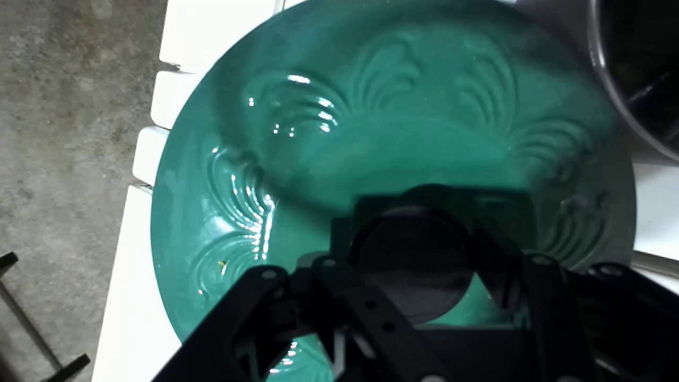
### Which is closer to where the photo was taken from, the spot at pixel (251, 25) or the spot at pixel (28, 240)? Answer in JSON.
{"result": "spot at pixel (251, 25)"}

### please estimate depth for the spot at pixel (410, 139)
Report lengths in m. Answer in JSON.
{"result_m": 0.16}

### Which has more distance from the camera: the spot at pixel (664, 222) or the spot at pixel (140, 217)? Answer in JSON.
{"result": "spot at pixel (140, 217)"}

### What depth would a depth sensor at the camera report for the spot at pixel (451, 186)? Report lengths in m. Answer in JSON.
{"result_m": 0.17}

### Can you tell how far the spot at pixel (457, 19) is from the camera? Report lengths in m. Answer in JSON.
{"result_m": 0.16}

